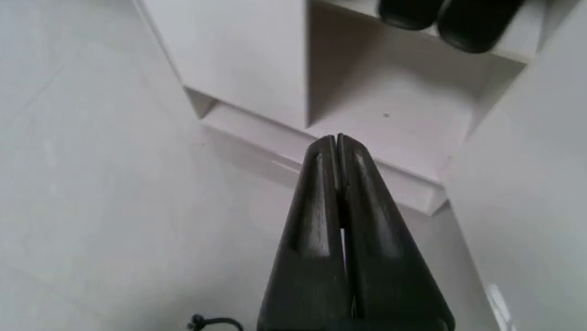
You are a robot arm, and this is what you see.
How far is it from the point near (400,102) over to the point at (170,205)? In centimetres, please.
It's about 51.2 centimetres.
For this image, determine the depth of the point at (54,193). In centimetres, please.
Depth: 80.3 centimetres.
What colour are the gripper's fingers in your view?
The gripper's fingers are black.
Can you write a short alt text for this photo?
Gripper fingers point toward an open compartment in a white piece of furniture standing on a pale floor.
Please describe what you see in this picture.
I see my two tapered gripper fingers close together in front of a white cabinet-like unit with an open compartment, with two dark objects at the top, a light grey floor, and a bit of black cable at the bottom edge.
